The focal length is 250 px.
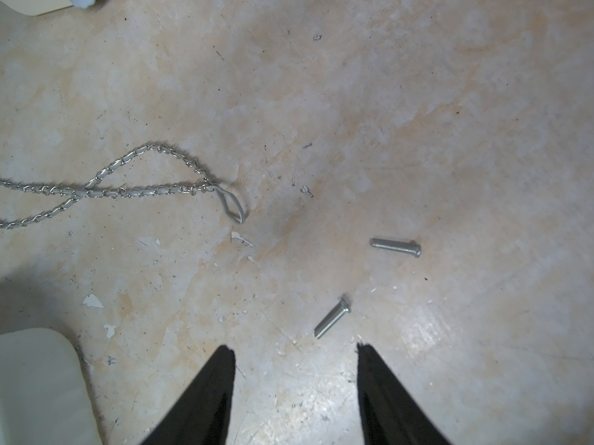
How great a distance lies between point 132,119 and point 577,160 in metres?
0.35

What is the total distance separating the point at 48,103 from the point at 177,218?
17.9cm

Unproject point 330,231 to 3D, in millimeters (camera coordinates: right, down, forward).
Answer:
(26, 6, 194)

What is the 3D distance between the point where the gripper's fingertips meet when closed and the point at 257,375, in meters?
0.12

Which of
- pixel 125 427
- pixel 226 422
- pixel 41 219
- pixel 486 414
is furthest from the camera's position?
pixel 41 219

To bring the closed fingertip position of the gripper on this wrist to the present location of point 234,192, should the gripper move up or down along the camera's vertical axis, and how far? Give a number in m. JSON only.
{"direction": "up", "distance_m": 0.072}

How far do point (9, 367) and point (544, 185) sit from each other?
37.5cm

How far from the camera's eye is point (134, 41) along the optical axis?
0.23 m

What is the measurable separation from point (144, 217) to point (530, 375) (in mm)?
306

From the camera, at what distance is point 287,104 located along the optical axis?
205mm

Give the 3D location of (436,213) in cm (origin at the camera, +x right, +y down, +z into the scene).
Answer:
(10.0, -0.7, 18.7)

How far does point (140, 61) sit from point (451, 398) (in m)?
0.36

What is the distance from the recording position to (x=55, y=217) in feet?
0.73

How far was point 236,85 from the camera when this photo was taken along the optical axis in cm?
21.1

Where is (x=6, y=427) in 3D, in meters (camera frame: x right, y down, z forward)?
(-0.169, 0.111, 0.139)

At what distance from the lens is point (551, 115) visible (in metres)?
0.18

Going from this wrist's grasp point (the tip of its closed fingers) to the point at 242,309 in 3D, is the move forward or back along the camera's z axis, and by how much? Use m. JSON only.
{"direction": "forward", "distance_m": 0.102}

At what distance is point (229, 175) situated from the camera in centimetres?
20.6

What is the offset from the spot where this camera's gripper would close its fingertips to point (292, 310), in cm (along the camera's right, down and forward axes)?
(0.0, 1.4, 9.8)

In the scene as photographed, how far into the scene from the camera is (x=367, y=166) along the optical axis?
195 mm

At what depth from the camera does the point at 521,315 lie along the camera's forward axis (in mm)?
177

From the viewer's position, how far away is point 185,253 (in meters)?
0.21

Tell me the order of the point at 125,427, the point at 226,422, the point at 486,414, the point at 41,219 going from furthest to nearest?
the point at 41,219
the point at 125,427
the point at 486,414
the point at 226,422

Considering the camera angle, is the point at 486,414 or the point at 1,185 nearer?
the point at 486,414

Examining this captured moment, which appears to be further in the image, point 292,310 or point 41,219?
point 41,219

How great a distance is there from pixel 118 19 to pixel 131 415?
33.5cm

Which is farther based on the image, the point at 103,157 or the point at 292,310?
the point at 103,157
